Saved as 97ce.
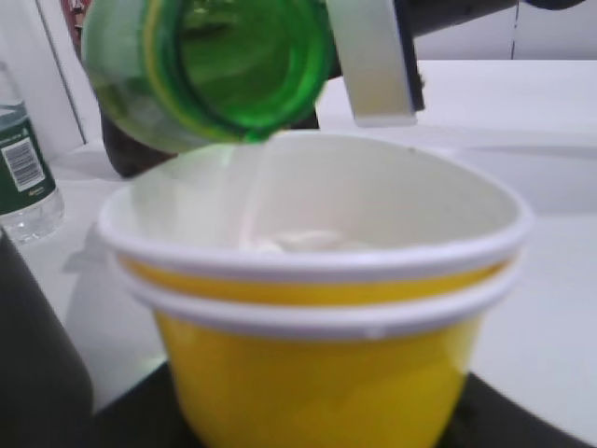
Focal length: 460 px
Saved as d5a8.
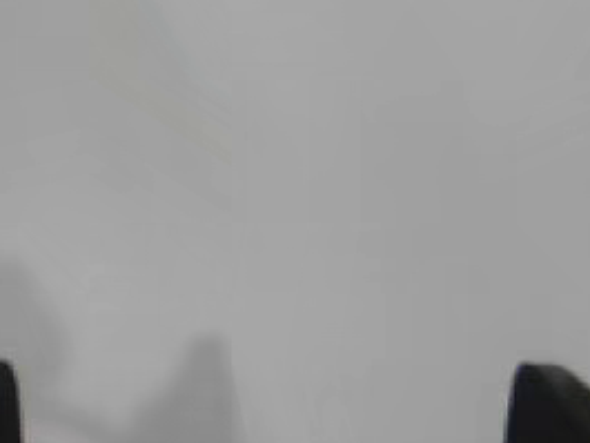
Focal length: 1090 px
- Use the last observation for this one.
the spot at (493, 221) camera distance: 27 centimetres.
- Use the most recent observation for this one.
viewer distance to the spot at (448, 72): 28 centimetres.
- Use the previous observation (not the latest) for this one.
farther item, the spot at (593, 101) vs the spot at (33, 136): The spot at (593, 101).
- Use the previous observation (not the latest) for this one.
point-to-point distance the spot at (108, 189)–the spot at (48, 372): 25 centimetres.
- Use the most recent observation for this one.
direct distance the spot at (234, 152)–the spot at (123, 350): 6 centimetres.
